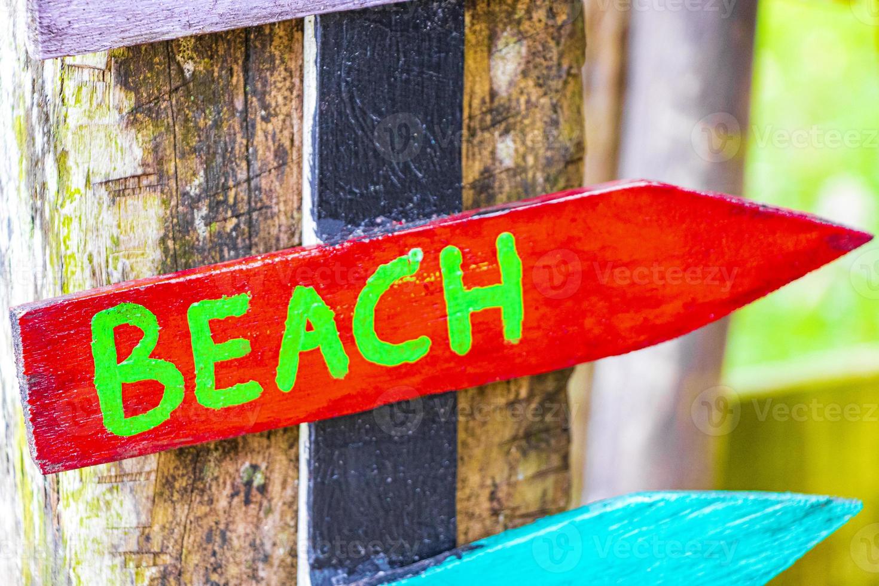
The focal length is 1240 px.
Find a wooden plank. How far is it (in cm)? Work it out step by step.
Pixel: (413, 280)
Edges: (26, 391), (869, 237)
Span in the image = sqrt((869 - 26)**2 + (391 - 237)**2) = 857 px
Actual span ~ 49.0 cm
Distance from the camera = focal length * actual span / span in the image = 1240 * 49.0 / 857 = 70.9 cm
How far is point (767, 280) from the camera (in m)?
0.776
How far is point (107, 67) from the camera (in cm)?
67.7
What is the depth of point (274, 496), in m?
0.745
